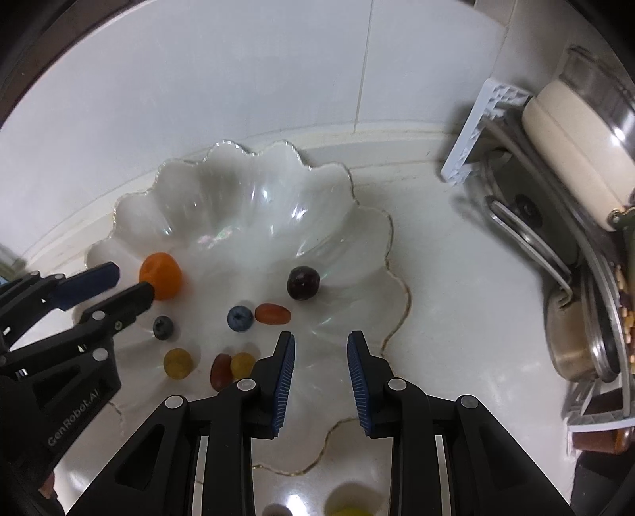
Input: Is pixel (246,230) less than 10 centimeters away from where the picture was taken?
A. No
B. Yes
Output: A
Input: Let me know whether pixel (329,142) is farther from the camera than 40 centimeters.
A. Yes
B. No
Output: B
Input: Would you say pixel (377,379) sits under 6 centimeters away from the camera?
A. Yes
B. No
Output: B
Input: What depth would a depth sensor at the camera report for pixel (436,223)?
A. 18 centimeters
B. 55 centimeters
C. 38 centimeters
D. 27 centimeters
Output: D
